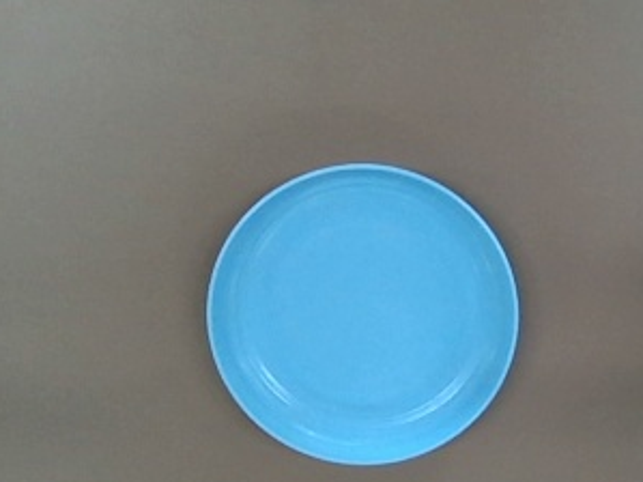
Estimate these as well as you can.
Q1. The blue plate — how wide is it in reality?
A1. 7.8 in.

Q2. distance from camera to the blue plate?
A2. 21.6 in.

